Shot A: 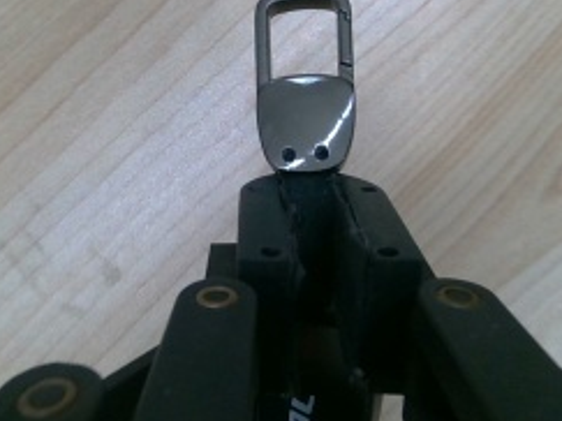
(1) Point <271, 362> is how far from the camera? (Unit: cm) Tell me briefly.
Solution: I'd say 8.4 cm.
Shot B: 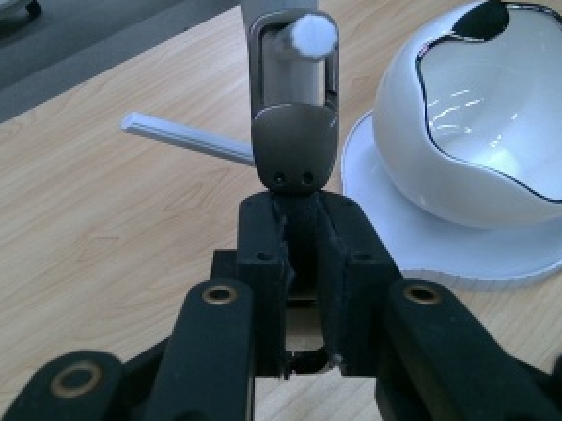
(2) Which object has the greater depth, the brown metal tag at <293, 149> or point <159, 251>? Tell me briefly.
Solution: The farther one is point <159, 251>.
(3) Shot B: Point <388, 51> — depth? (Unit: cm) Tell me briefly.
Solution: The depth is 40.6 cm.
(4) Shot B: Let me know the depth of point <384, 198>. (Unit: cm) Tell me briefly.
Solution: About 29.4 cm from the camera.
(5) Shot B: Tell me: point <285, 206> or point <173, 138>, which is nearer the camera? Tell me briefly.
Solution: Going with point <285, 206>.
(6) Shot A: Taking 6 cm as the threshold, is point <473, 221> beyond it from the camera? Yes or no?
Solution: Yes
